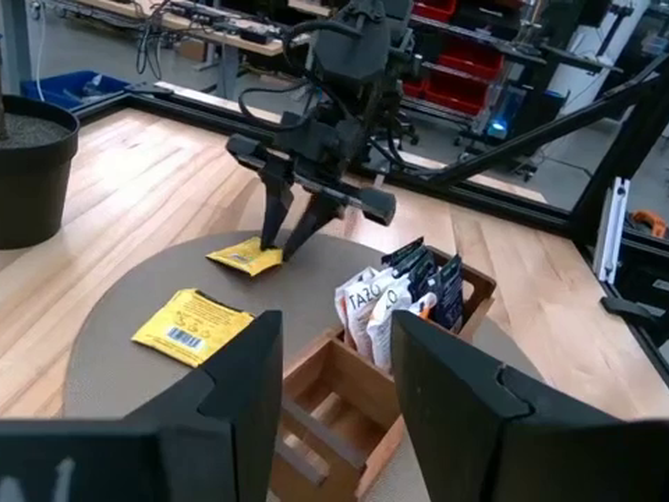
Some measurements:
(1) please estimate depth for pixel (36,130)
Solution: 36.6 cm.
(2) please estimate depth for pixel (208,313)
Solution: 35.5 cm.
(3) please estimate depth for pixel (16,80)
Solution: 242.3 cm.
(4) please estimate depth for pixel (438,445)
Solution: 8.1 cm.
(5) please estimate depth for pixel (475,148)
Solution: 369.4 cm.
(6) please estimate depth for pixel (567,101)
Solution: 370.5 cm.
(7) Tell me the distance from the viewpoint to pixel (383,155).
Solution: 69.0 cm.
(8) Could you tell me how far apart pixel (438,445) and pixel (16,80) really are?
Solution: 314.4 cm.
